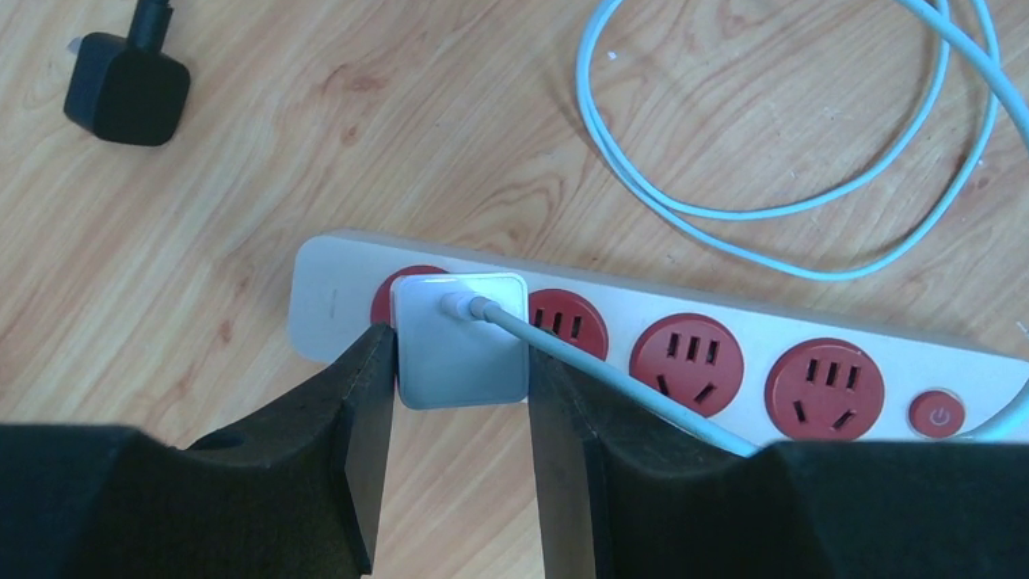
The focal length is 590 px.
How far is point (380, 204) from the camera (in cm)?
22.8
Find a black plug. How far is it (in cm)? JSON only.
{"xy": [128, 88], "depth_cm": 20.4}
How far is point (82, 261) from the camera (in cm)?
24.4
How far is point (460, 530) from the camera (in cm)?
24.1
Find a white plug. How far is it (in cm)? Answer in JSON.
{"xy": [460, 335], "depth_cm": 13.9}
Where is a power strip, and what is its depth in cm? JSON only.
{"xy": [751, 328], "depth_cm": 19.1}
